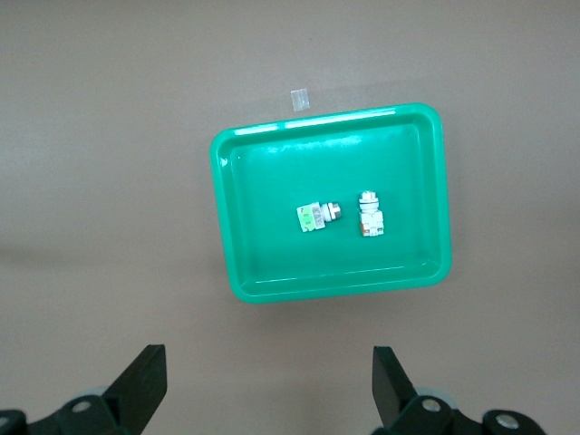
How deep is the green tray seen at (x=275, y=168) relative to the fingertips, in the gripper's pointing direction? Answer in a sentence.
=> Moving straight along its axis, the tool tip reaches the level of the green tray seen at (x=275, y=168) after 380 mm.
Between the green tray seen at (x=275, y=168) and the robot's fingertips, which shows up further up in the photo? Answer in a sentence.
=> In the photo, the green tray seen at (x=275, y=168) appears further up.
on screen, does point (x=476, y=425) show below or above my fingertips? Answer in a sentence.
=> In the photo, point (x=476, y=425) is below the fingertips.
